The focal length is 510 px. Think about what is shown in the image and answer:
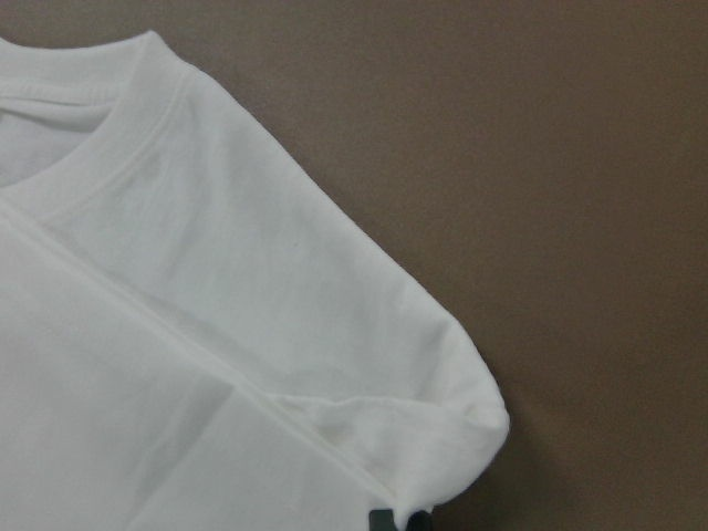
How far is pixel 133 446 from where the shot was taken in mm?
175

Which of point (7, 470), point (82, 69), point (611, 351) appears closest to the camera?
point (611, 351)

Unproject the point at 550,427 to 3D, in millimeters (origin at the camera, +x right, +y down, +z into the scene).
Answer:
(60, 50, 157)

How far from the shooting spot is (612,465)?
0.152 metres

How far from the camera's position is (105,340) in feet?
0.615

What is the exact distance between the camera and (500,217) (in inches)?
6.83

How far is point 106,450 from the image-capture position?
0.580ft

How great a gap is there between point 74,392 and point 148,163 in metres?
0.090

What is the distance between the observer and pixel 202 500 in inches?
6.63

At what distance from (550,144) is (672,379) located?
84 mm

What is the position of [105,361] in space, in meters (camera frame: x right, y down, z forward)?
(-0.091, 0.035, 0.185)

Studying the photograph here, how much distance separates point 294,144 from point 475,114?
0.220ft

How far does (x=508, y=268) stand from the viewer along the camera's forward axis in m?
0.169

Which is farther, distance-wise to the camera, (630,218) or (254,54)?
(254,54)

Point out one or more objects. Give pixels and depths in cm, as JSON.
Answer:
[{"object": "ribbed round collar", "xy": [99, 156], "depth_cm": 20.6}]

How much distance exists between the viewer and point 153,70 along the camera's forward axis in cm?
20.5

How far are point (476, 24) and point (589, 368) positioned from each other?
0.129 m

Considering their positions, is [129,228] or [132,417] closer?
[132,417]
